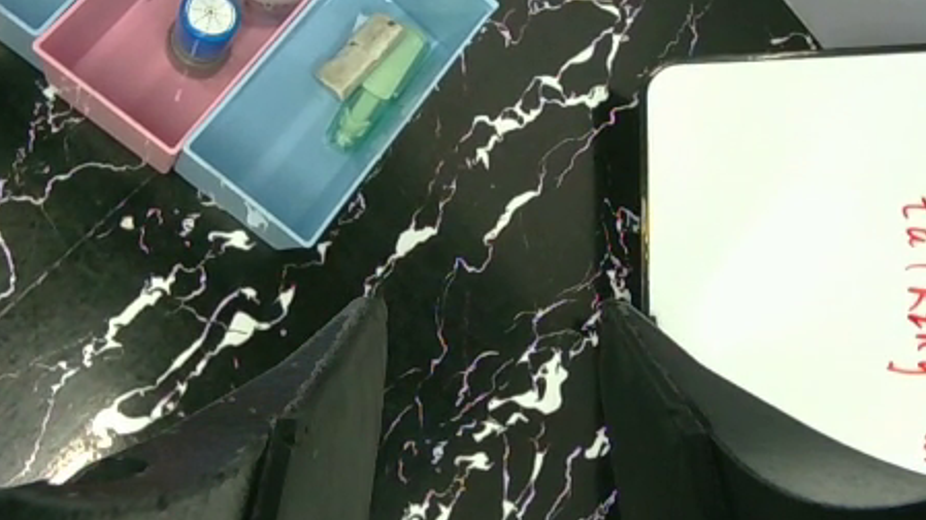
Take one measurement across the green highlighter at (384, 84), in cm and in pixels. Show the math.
True size ≈ 8.0 cm
Edge pixels: (335, 145), (421, 40)
Apparent size = √((421 - 335)² + (145 - 40)²) = 136 px
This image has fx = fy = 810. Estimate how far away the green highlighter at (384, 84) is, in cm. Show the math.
Depth = focal length · true size / apparent size = 810 · 8.0 / 136 = 47.6 cm
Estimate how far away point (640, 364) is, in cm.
11.0
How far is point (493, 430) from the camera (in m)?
0.485
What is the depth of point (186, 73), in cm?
42.9
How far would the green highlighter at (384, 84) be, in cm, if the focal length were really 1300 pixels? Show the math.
Depth = focal length · true size / apparent size = 1300 · 8.0 / 136 = 76.5 cm
